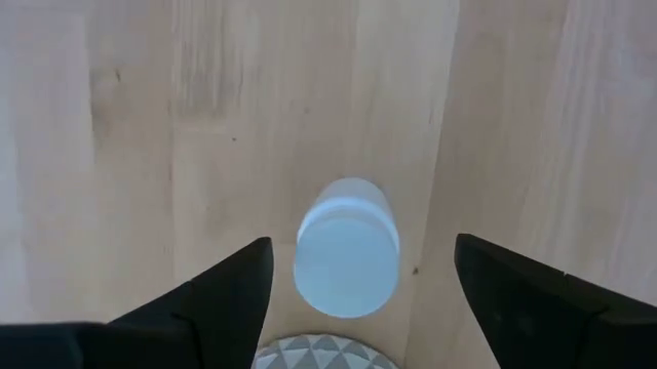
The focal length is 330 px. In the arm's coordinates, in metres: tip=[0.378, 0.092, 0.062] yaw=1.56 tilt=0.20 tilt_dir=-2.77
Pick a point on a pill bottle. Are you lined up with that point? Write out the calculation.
Pill bottle: at (347, 246)
Going straight down, the gripper lands at: (361, 244)
Offset right in the image: about -0.004 m
Offset up in the image: about -0.001 m
Image right, in the arm's axes = (cos(yaw), sin(yaw)) = (cos(1.56), sin(1.56)) = (0.011, 1.000)
Image up, in the arm's axes = (-sin(yaw), cos(yaw)) = (-1.000, 0.011)
Move = offset right * image right + offset up * image up = -0.004 * (0.011, 1.000) + (-0.001) * (-1.000, 0.011) = (0.001, -0.004) m
Goal = tip + move = (0.378, 0.092) + (0.001, -0.004) = (0.379, 0.088) m
Distance to move = sqrt(0.001^2 + (-0.004)^2) = 0.004 m
Lined up (within 0.02 m)? 0.004 < 0.02, so yes
